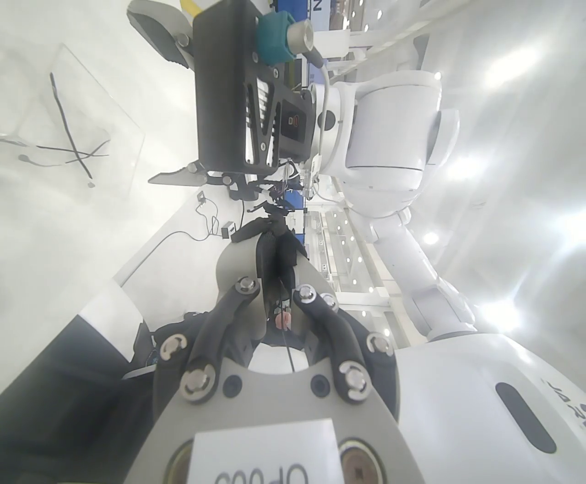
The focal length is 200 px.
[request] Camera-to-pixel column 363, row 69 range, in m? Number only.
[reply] 5.56
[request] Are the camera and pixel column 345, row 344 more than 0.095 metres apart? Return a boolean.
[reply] False
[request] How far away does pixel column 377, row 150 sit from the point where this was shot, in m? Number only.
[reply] 0.20
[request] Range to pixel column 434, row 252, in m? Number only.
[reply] 4.57
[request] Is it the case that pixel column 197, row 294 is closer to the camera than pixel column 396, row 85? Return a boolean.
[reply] False
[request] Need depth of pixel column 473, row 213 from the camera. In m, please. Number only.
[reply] 3.81
